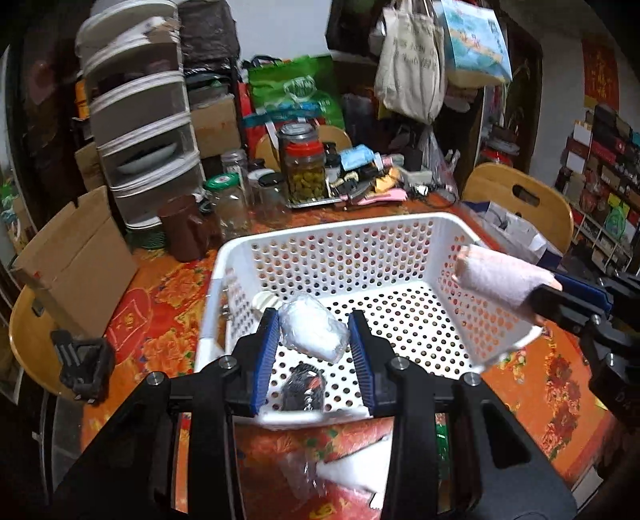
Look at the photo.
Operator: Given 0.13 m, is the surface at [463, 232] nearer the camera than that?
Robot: no
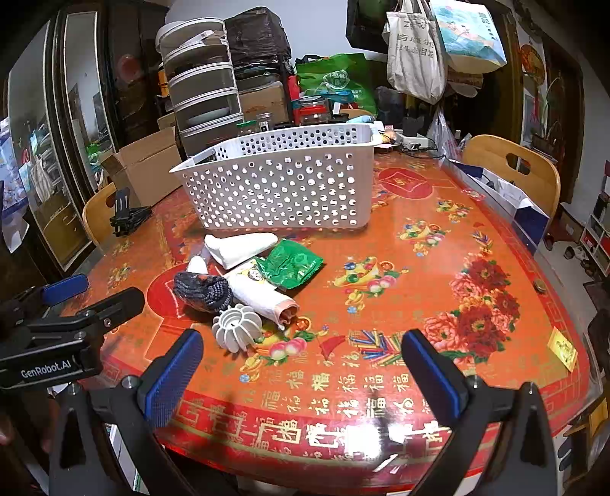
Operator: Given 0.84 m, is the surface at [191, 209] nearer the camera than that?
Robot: yes
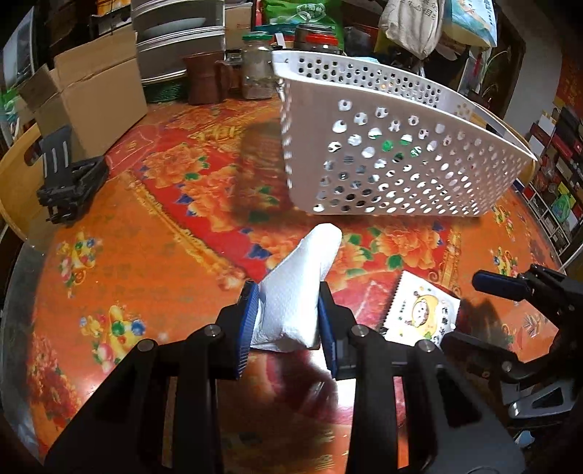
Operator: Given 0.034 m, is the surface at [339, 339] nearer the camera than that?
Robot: no
